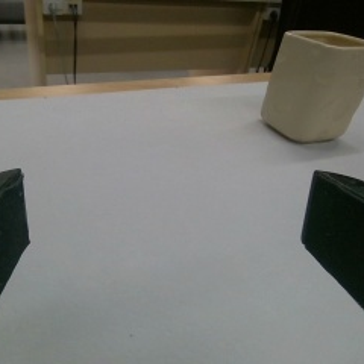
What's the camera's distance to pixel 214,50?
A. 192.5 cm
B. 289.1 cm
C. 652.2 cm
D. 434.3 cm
A
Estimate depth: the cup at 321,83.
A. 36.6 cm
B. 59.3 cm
A
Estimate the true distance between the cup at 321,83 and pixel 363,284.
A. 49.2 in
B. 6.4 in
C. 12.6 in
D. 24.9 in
C
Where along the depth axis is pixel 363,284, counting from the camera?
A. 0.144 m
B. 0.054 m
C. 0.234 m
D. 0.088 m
D
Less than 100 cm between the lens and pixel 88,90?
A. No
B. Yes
B
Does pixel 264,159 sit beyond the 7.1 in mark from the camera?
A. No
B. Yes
B
